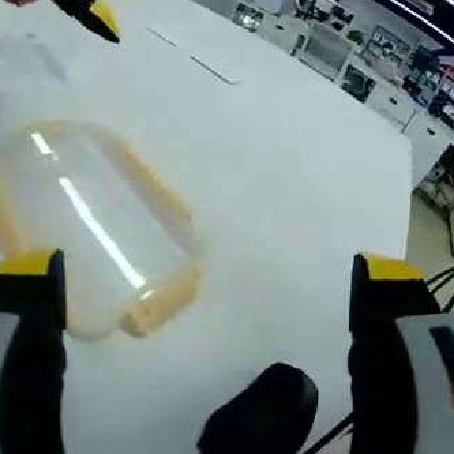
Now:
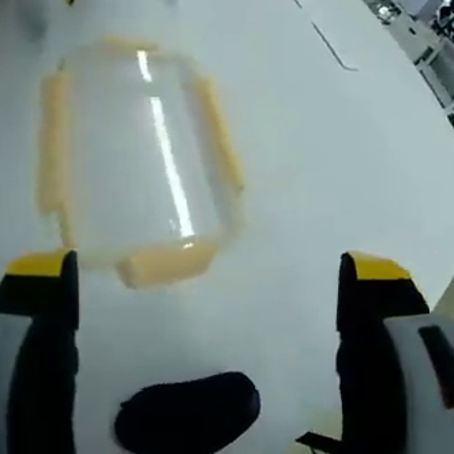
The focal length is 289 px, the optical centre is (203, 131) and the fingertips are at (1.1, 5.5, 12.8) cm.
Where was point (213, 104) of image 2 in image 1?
[137, 159]
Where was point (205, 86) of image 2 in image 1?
[123, 146]
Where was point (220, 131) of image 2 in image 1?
[151, 175]
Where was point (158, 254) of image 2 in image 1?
[150, 296]
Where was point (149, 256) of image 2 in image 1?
[143, 301]
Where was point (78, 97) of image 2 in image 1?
[15, 185]
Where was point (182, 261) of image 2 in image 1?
[173, 295]
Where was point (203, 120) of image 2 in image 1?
[134, 174]
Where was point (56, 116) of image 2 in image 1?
[2, 210]
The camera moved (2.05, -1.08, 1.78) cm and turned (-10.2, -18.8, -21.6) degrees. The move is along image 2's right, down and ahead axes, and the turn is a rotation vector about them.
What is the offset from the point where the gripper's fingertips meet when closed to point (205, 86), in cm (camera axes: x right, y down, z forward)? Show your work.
Same point in image 1: (123, 146)
Lens distortion: too large to triangulate
Depth ~ 28.8 cm
Right of the camera = (x - centre x) * depth / focal length = (205 - 203) * 28.8 / 289 = 0.2 cm
Down from the camera = (y - centre y) * depth / focal length = (86 - 131) * 28.8 / 289 = -4.5 cm
Offset = (right, down, depth) - fingertips = (0.2, -4.5, 28.8) - (1.1, 5.5, 12.8) = (-0.9, -10.0, 16.0) cm
Is that point where the fingertips would close? no
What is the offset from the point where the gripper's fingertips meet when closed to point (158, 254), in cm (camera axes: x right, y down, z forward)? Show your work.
Same point in image 1: (150, 296)
Lens distortion: too large to triangulate
Depth ~ 18.4 cm
Right of the camera ~ -3.1 cm
Down from the camera ~ 8.4 cm
Offset = (right, down, depth) - fingertips = (-3.1, 8.4, 18.4) - (1.1, 5.5, 12.8) = (-4.2, 2.9, 5.6) cm
Is that point where the fingertips would close? no
